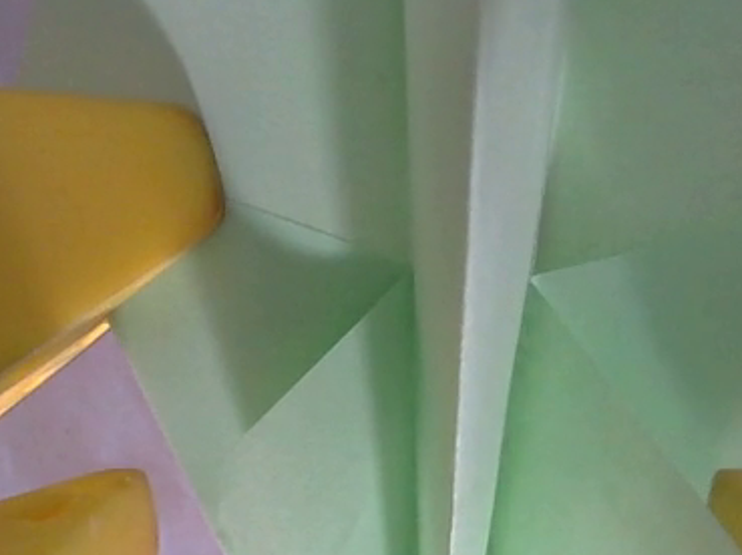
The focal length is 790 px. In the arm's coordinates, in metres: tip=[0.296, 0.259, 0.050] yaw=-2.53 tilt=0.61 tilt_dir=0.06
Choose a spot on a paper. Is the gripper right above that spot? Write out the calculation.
Paper: pixel (584, 41)
Going straight down, the gripper lands at: (431, 510)
Gap right in the picture ≈ 0.013 m
Gap up in the picture ≈ 0.054 m
Picture right, in the arm's axes = (cos(yaw), sin(yaw)) = (cos(-2.53), sin(-2.53)) = (-0.819, -0.574)
Picture up, in the arm's axes = (-sin(yaw), cos(yaw)) = (0.574, -0.819)
Move = gap right × picture right + gap up × picture up = 0.013 × (-0.819, -0.574) + 0.054 × (0.574, -0.819) = (0.020, -0.052) m
Goal = tip + move = (0.296, 0.259) + (0.020, -0.052) = (0.316, 0.207) m
Length of the move = √(0.020² + (-0.052)²) = 0.056 m
Lined up (within 0.02 m)? 0.056 ≥ 0.02, so no
